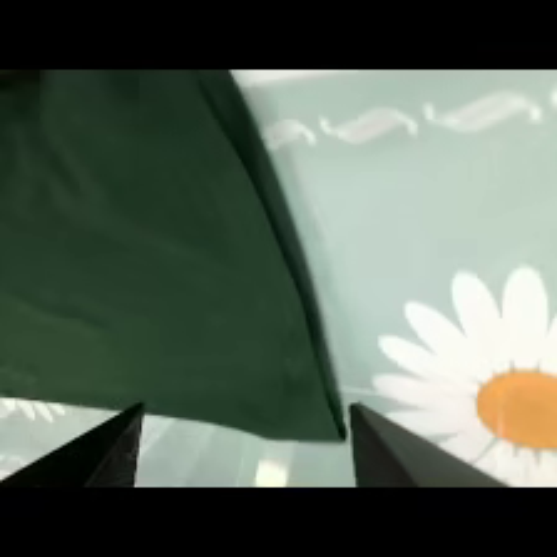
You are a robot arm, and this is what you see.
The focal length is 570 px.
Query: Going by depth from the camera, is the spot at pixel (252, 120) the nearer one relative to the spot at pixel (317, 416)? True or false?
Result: True.
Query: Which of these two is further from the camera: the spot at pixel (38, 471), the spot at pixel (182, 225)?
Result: The spot at pixel (182, 225).
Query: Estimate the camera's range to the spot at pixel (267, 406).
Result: 11.0 inches.
